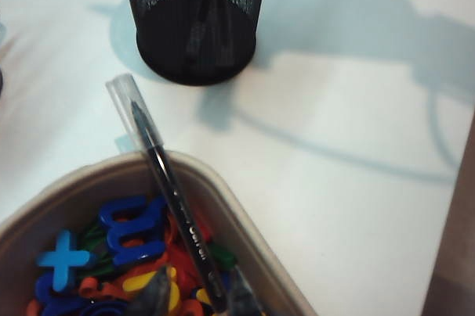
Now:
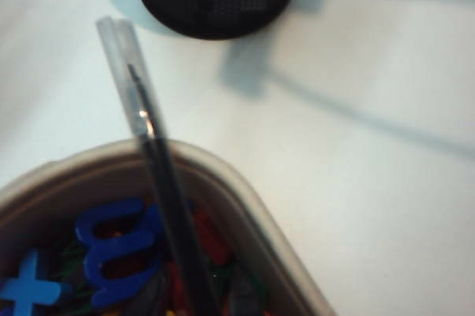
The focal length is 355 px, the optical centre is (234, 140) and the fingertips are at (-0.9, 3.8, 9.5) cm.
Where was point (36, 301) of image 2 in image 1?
[71, 264]
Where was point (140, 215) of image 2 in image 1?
[145, 207]
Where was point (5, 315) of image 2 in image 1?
[46, 277]
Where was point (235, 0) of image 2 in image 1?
[212, 58]
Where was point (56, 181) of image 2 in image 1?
[91, 178]
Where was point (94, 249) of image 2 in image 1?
[113, 228]
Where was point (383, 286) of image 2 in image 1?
[321, 262]
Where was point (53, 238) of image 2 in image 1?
[81, 223]
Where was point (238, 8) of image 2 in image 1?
[214, 64]
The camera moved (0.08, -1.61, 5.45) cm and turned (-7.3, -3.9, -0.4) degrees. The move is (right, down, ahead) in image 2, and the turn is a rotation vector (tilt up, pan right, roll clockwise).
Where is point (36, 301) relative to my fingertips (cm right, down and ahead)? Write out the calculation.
Same point in image 1: (71, 264)
Lens distortion: small
With the camera's turn undone = (71, 264) rotated by (7.3, 3.9, 0.4) degrees = (104, 212)
Disparity in y = 212 - 301 = -89 px
Pixels from centre = 212 - 140 = 72 px
Depth = (focal length × move down - pixels from centre × move ahead) / disparity = (355 × (-1.61) - 72 × 5.45) / (-89) = (-571.55 - 392.4) / (-89) = -963.95 / (-89) = 10.8 cm
Right of the camera = (x - centre x) × depth / focal length = (36 - 234) × 10.8 / 355 = -6.0 cm
Down from the camera = (y - centre y) × depth / focal length = (301 - 140) × 10.8 / 355 = 4.9 cm
From the fingertips = (right, down, depth) - fingertips = (-6.0, 4.9, 10.8) - (-0.9, 3.8, 9.5) = (-5.1, 1.1, 1.3) cm
If I closed now, would that point be between the fingertips? no
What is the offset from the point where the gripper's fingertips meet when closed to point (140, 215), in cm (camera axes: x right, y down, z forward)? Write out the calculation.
Same point in image 1: (145, 207)
Lens distortion: small
With the camera's turn undone = (145, 207) rotated by (7.3, 3.9, 0.4) degrees = (171, 160)
Disparity in y = 160 - 215 = -55 px
Pixels from centre = 160 - 140 = 20 px
Depth = (focal length × move down - pixels from centre × move ahead) / disparity = (355 × (-1.61) - 20 × 5.45) / (-55) = (-571.55 - 109) / (-55) = -680.55 / (-55) = 12.4 cm
Right of the camera = (x - centre x) × depth / focal length = (140 - 234) × 12.4 / 355 = -3.3 cm
Down from the camera = (y - centre y) × depth / focal length = (215 - 140) × 12.4 / 355 = 2.6 cm
From the fingertips = (right, down, depth) - fingertips = (-3.3, 2.6, 12.4) - (-0.9, 3.8, 9.5) = (-2.4, -1.2, 2.9) cm
If I closed now, would that point be between the fingertips? no
